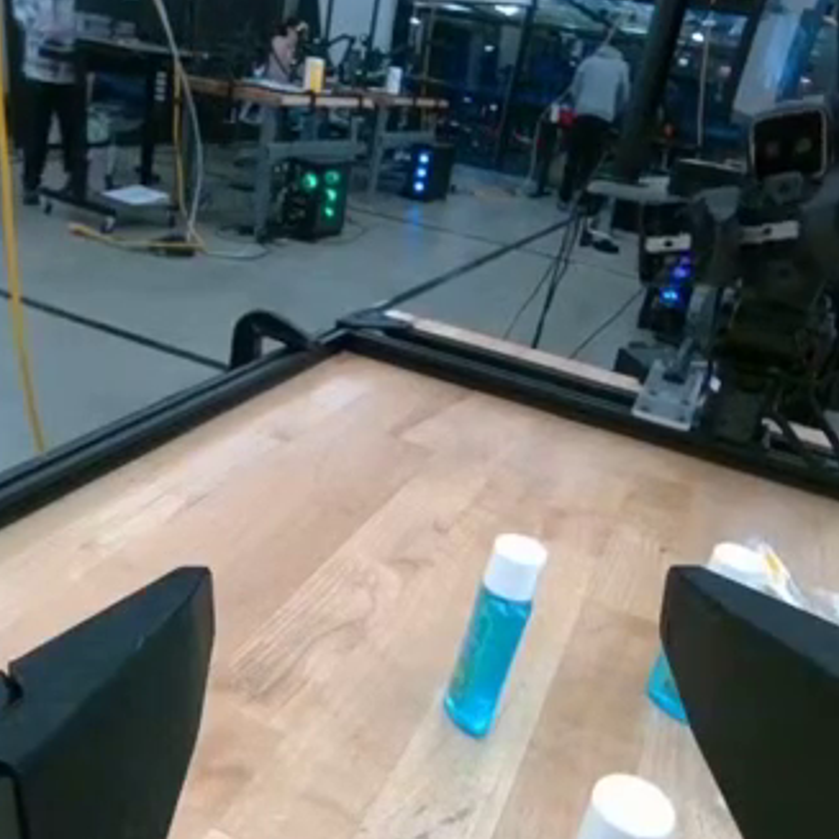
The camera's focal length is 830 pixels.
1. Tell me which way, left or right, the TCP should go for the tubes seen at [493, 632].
right
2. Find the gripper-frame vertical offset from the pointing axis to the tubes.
About 5.5 in down.
